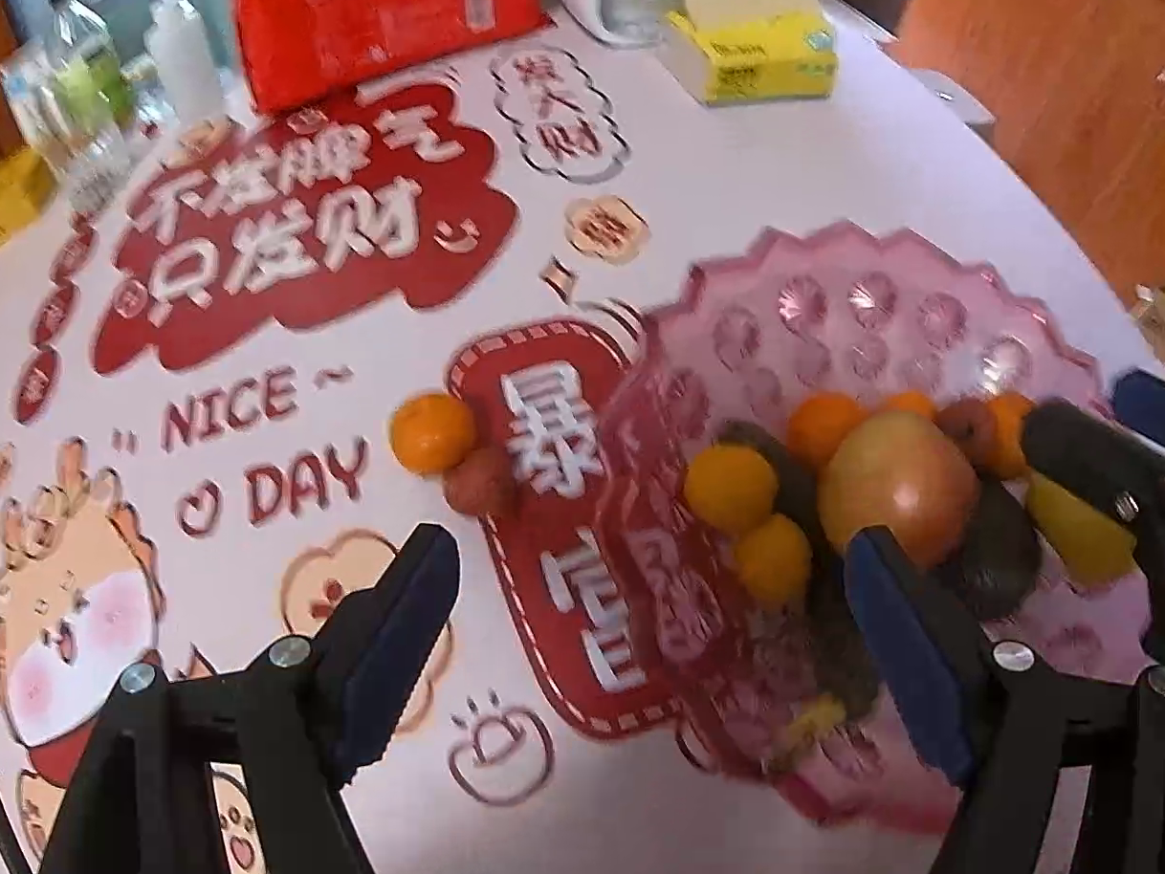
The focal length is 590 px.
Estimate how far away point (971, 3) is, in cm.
144.6
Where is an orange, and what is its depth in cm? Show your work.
Position in the image: (433, 427)
Opposite edges: (423, 395), (442, 472)
Apparent size = sqrt((442 - 423)^2 + (472 - 395)^2) = 79 px
True size ≈ 3.4 cm
Distance = focal length * true size / apparent size = 590 * 3.4 / 79 = 25.4 cm
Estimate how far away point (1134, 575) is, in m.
0.193
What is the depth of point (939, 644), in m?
0.073
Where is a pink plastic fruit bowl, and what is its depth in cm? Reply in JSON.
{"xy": [864, 316], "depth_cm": 28.7}
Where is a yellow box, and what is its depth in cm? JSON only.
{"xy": [746, 39], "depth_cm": 41.8}
